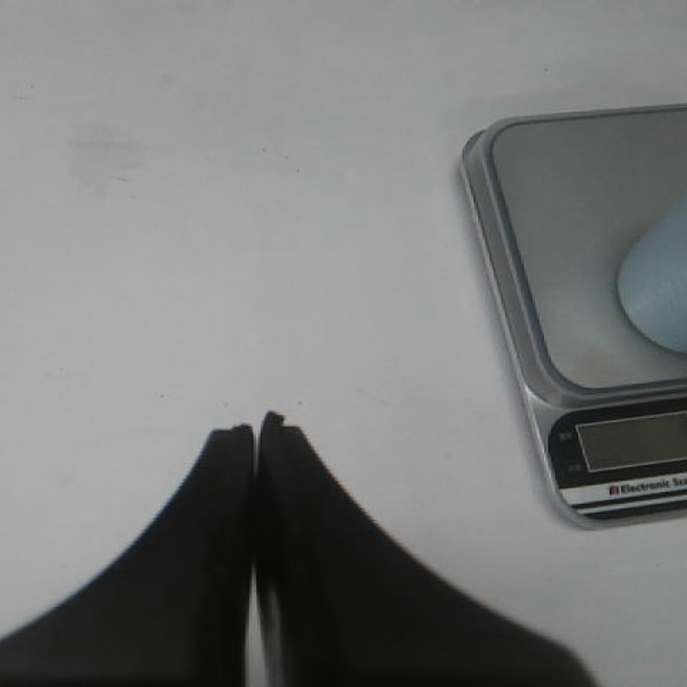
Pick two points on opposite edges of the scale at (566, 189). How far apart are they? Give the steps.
Physical size: about 19.9 cm
Edge pixels: (585, 113), (614, 521)
Size in the image = sqrt((614 - 585)^2 + (521 - 113)^2) = 409 px
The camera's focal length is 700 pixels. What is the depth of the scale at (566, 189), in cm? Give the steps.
Distance from the camera = focal length * physical size / size in the image = 700 * 19.9 / 409 = 34.1 cm
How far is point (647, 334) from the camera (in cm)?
31.2
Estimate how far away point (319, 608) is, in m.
0.07
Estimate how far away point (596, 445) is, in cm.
31.5
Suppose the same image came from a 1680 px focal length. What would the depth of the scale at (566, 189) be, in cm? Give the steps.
Distance from the camera = focal length * physical size / size in the image = 1680 * 19.9 / 409 = 81.7 cm
